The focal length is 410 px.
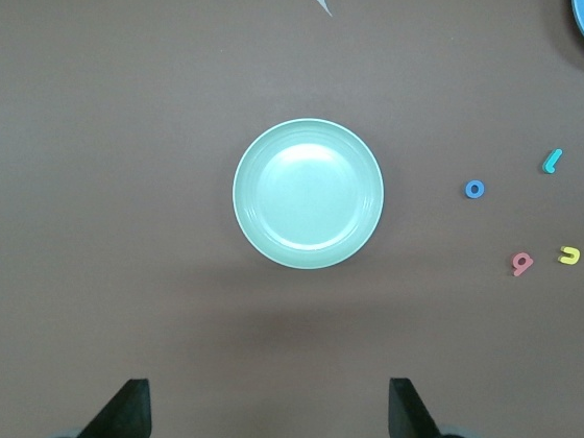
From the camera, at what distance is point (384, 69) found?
538 millimetres

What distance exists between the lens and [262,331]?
580 mm

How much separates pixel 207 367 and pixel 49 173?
13.88 inches

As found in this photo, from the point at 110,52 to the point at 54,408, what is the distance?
1.717 ft

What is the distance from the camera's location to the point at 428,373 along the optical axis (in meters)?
0.584

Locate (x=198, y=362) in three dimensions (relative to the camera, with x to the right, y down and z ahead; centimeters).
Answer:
(-13.7, 21.1, 58.8)

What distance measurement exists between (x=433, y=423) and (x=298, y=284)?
0.460m

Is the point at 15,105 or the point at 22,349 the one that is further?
the point at 22,349

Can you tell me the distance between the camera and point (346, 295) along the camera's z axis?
572mm

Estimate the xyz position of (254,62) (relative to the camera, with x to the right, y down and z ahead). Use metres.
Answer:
(-0.049, -0.207, 0.540)

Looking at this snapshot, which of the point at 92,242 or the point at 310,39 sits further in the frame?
the point at 92,242

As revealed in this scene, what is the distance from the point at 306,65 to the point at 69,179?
36.0cm

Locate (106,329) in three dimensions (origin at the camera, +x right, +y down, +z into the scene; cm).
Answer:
(-27.0, 16.1, 58.4)

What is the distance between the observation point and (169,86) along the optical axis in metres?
0.545

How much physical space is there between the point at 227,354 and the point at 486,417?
400 millimetres

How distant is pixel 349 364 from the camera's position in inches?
22.98

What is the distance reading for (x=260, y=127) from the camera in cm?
54.9

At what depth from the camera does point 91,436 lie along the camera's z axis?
0.113 metres

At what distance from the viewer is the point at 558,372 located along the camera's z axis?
1.905ft

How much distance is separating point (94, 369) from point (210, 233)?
27.3 centimetres

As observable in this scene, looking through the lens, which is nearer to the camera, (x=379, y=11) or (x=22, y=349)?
(x=379, y=11)
